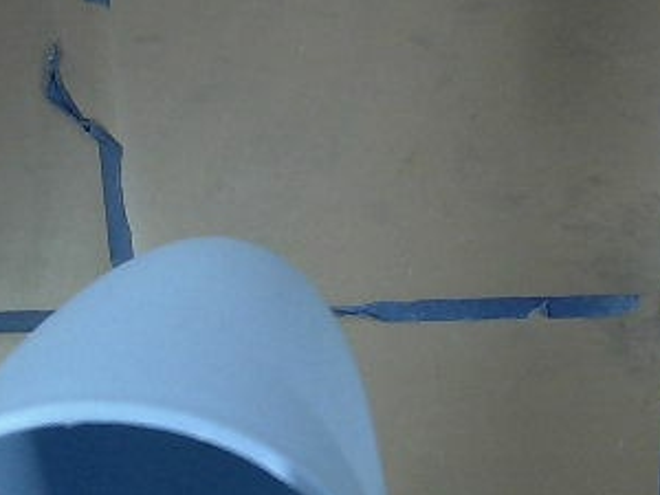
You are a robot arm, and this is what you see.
> Between the spot at 306,430 and the spot at 359,177, what's the distance (inches)? A rough figure will do.
About 11 inches apart.
> What's the distance to the spot at 306,430 from the camera position (inches)? A rough figure will do.
It's 6 inches away.
> camera to the spot at 287,353 longer than camera to the spot at 485,302? Answer yes or no.
No
> Compute the depth of the spot at 359,177 in camera coordinates. Answer in inches. A rough figure will do.
Its depth is about 17 inches.
